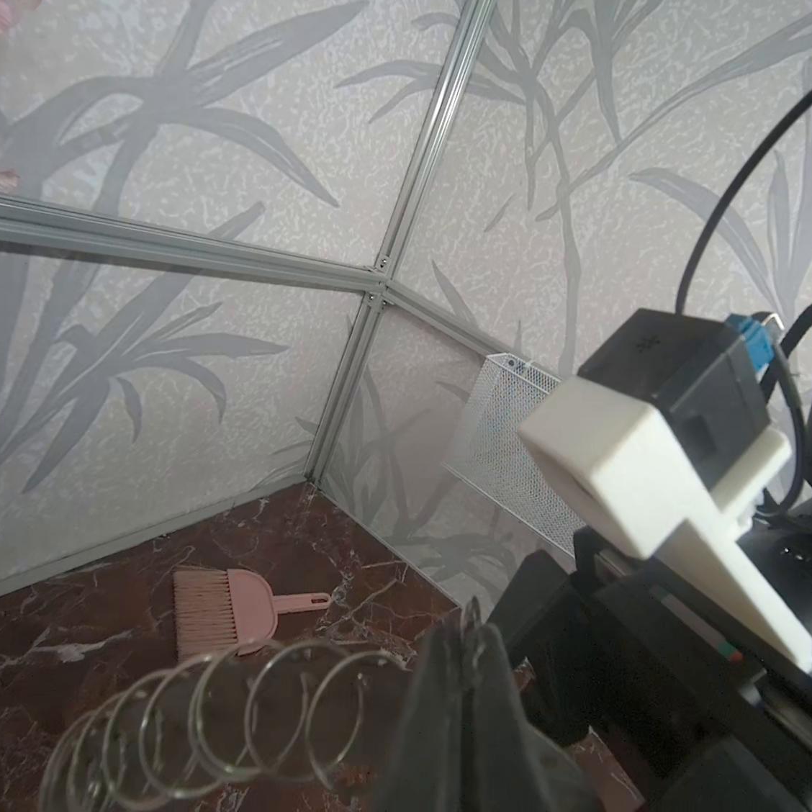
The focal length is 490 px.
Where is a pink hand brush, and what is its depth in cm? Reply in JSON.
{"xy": [223, 613], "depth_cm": 60.0}
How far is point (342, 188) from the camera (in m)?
0.73
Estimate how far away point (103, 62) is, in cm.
42.9
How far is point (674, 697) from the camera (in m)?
0.12
